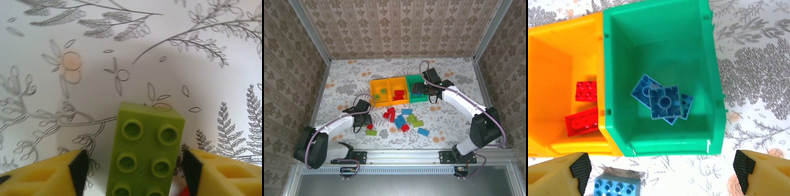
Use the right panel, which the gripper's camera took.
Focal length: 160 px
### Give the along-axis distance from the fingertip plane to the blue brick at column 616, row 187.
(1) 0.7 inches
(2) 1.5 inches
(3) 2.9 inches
(3) 2.9 inches

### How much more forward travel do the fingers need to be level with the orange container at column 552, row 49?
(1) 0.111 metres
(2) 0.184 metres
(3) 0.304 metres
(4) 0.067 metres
(2) 0.184 metres

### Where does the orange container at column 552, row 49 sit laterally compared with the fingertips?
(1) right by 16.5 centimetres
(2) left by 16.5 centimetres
(2) left by 16.5 centimetres

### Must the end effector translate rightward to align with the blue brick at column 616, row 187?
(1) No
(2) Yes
(1) No

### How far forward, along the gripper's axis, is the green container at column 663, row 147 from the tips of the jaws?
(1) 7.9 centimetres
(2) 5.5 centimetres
(1) 7.9 centimetres

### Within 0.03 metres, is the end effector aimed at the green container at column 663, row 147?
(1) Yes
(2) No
(2) No

